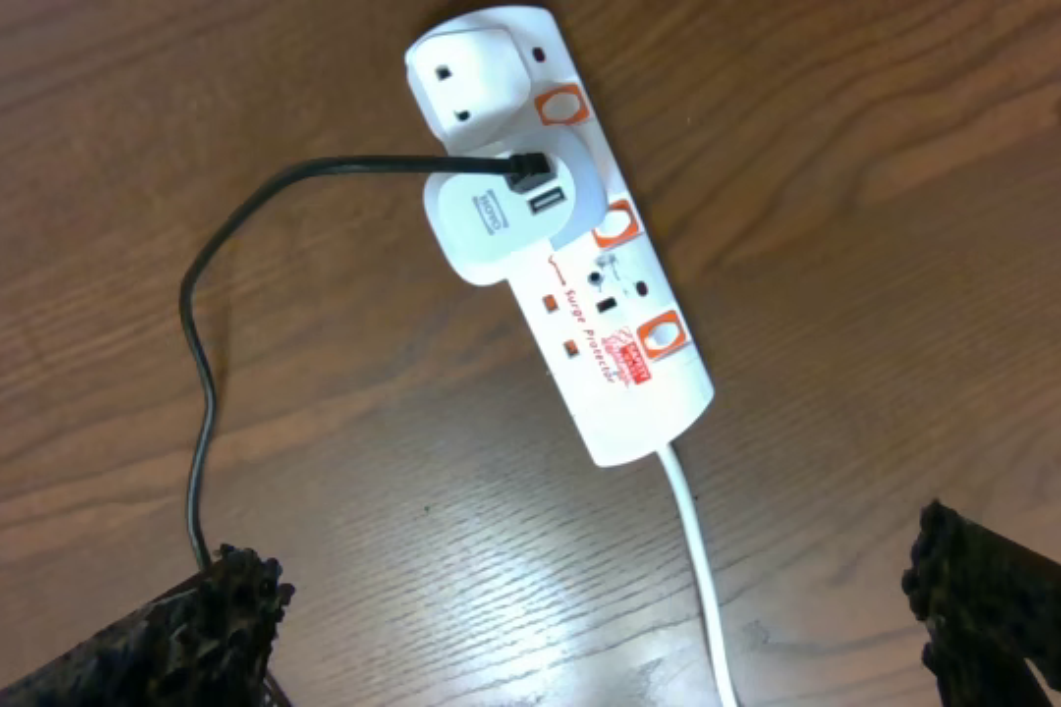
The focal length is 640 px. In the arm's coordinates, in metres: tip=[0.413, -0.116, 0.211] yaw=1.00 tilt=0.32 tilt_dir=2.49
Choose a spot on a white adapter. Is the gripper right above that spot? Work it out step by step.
White adapter: pixel (549, 236)
Going straight down, the gripper lands at: (559, 379)
Offset right in the image ≈ -0.004 m
Offset up in the image ≈ 0.062 m
Image right, in the arm's axes = (cos(yaw), sin(yaw)) = (cos(1.00), sin(1.00)) = (0.540, 0.841)
Image up, in the arm's axes = (-sin(yaw), cos(yaw)) = (-0.841, 0.540)
Move = offset right · image right + offset up · image up = -0.004 · (0.540, 0.841) + 0.062 · (-0.841, 0.540) = (-0.054, 0.030) m
New position = tip + move = (0.413, -0.116) + (-0.054, 0.030) = (0.359, -0.086) m
Distance to move = √((-0.054)² + 0.030²) = 0.062 m
Lined up (within 0.02 m)? 0.062 ≥ 0.02, so no
